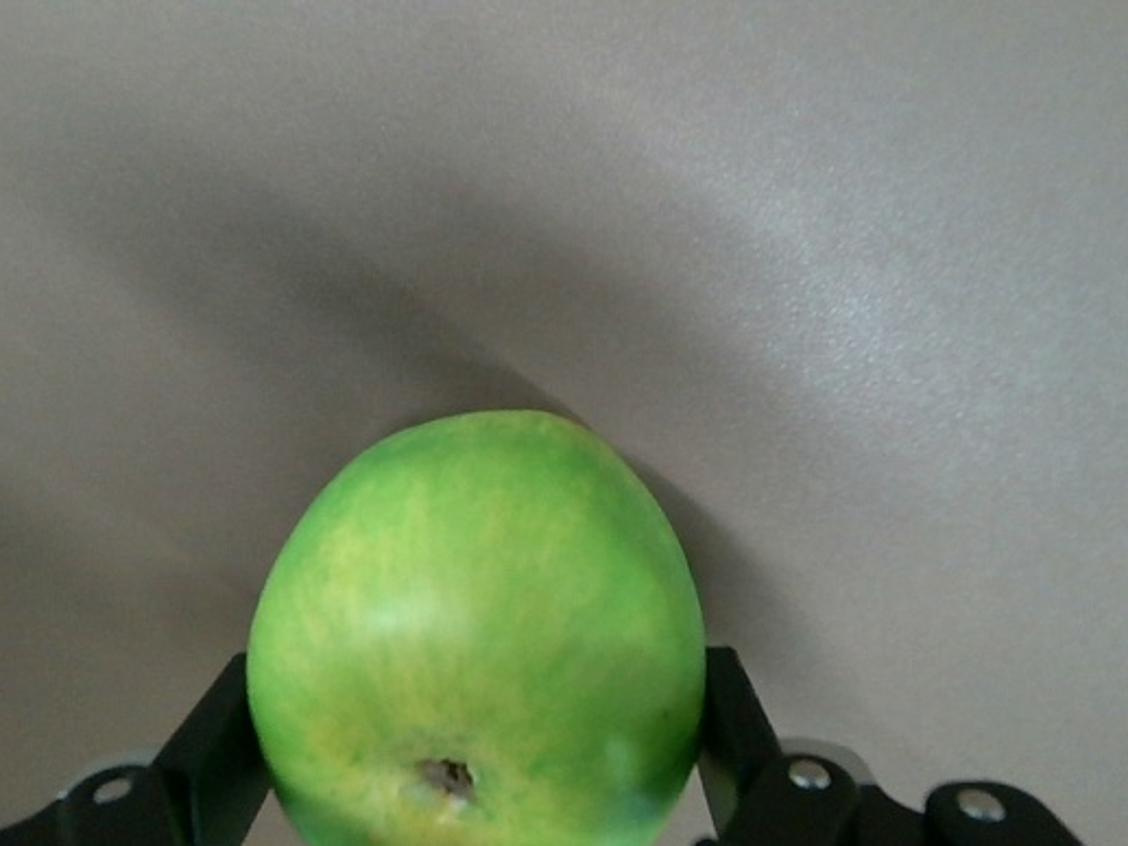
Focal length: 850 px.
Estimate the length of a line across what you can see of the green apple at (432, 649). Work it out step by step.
Physical span ≈ 7.0 cm
Edge pixels: (247, 649), (703, 649)
Span in pixels = 703 − 247 = 456 px
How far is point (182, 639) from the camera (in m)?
0.19
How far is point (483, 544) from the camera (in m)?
0.12
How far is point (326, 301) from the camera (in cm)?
17.8
